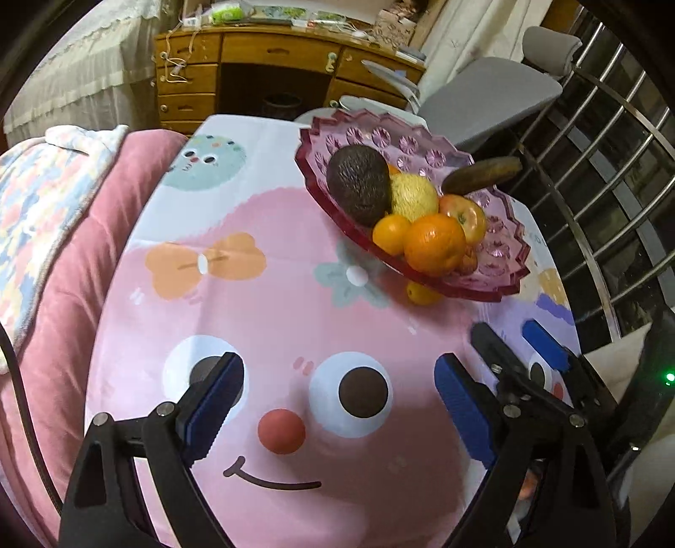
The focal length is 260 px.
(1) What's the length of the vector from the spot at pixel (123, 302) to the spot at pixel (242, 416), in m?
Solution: 0.140 m
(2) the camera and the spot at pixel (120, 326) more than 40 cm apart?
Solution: no
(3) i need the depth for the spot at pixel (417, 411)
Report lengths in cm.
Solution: 19.5 cm
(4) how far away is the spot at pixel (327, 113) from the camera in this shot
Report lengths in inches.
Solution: 30.3 in
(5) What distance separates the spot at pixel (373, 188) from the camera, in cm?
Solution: 19.6 cm
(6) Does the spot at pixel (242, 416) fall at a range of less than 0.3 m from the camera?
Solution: yes
